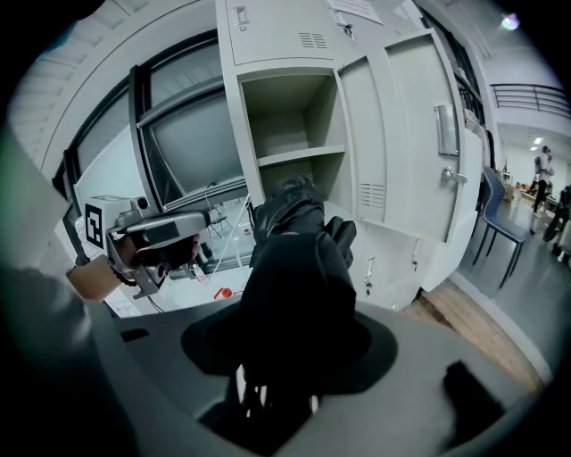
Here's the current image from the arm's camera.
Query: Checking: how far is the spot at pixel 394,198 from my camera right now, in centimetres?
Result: 25.2 cm
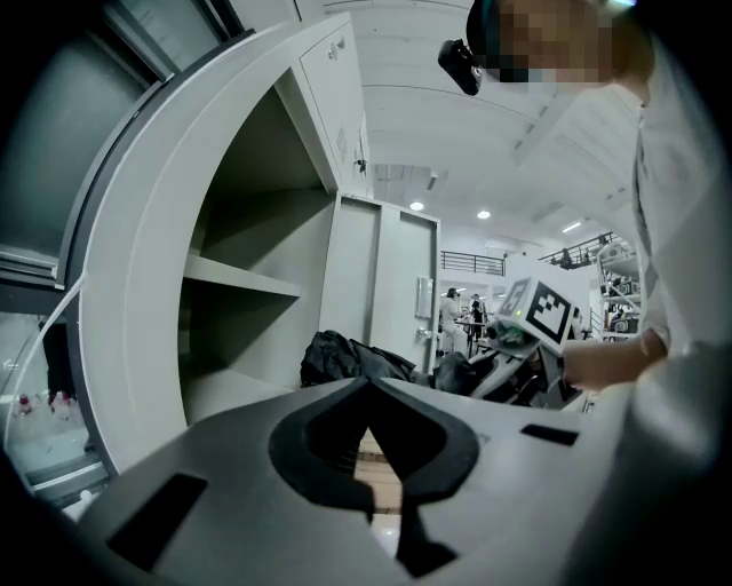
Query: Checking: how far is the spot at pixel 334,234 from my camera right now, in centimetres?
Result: 32.7 cm
